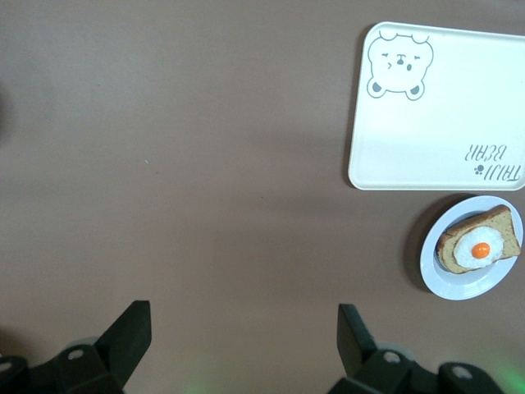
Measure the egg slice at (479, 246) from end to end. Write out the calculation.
Physical span ≈ 9.0 cm
Opposite edges: (456, 259), (501, 236)
Span in pixels = √((501 − 456)² + (259 − 236)²) = 51 px
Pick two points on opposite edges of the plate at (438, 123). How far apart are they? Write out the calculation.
Physical span ≈ 27.3 cm
Opposite edges: (436, 189), (437, 27)
Span in pixels = √((437 − 436)² + (189 − 27)²) = 162 px
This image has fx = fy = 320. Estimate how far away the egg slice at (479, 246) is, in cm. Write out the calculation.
Depth = focal length × physical span ÷ span in pixels = 320 × 9.0 ÷ 51 = 56.5 cm
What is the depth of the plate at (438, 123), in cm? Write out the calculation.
Depth = focal length × physical span ÷ span in pixels = 320 × 27.3 ÷ 162 = 53.9 cm
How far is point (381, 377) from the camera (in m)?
0.094
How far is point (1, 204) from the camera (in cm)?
47.7
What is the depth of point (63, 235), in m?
0.505
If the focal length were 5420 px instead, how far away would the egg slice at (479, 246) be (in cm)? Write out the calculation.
Depth = focal length × physical span ÷ span in pixels = 5420 × 9.0 ÷ 51 = 956.5 cm
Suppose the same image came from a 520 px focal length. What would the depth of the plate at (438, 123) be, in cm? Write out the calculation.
Depth = focal length × physical span ÷ span in pixels = 520 × 27.3 ÷ 162 = 87.6 cm
